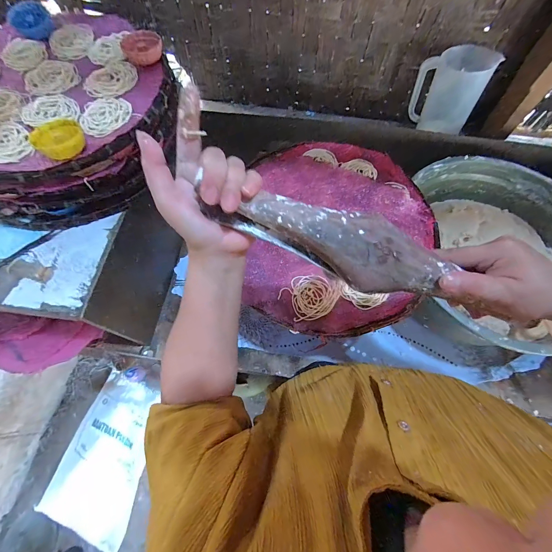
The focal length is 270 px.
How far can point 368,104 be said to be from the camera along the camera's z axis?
2.407 ft

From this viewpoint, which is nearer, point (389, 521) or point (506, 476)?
point (389, 521)

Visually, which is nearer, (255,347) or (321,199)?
(321,199)

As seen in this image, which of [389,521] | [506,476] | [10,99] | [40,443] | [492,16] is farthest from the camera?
[40,443]

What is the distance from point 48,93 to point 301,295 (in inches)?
19.54

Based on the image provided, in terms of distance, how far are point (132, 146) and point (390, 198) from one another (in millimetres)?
427

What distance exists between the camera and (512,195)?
0.63 meters

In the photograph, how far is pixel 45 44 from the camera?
452 mm

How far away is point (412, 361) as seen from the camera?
1.903 ft

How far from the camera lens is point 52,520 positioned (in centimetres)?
103.2

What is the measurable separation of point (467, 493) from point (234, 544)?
165mm

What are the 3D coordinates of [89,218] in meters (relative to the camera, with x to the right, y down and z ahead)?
(-0.301, -0.093, 0.435)

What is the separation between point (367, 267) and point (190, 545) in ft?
0.76

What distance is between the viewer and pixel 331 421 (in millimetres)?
279

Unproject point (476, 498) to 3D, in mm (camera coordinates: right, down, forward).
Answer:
(141, 156, 189)

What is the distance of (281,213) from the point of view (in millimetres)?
221

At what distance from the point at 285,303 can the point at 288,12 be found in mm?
628

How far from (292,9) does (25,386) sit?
4.881 ft

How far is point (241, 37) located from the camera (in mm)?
635

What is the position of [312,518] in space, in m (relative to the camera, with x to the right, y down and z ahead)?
(0.025, 0.167, 0.186)

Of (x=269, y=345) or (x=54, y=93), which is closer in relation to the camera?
(x=54, y=93)

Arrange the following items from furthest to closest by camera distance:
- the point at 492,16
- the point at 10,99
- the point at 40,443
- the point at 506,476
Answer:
the point at 40,443 > the point at 492,16 > the point at 10,99 > the point at 506,476

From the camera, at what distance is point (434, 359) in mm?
583
